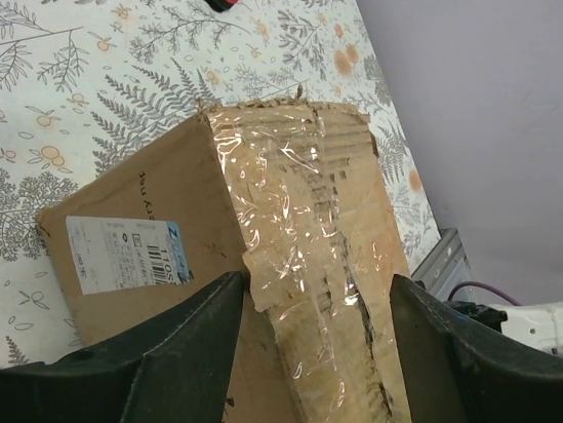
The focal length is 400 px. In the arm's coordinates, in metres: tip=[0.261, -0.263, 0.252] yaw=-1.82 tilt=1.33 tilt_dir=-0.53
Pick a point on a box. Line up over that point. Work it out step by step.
Box: at (268, 191)
Spot straight below the gripper: (295, 285)
Offset right in the picture ≈ -0.018 m
Offset up in the picture ≈ 0.034 m
Picture right, in the arm's axes = (cos(yaw), sin(yaw)) = (cos(-1.82), sin(-1.82)) = (-0.247, -0.969)
Picture up, in the arm's axes = (-sin(yaw), cos(yaw)) = (0.969, -0.247)
Move = offset right × picture right + offset up × picture up = -0.018 × (-0.247, -0.969) + 0.034 × (0.969, -0.247) = (0.037, 0.009) m
Target = tip + move = (0.261, -0.263) + (0.037, 0.009) = (0.298, -0.254) m
Length of the move = √(0.037² + 0.009²) = 0.038 m
Lined up already (within 0.02 m)? 0.038 ≥ 0.02, so no
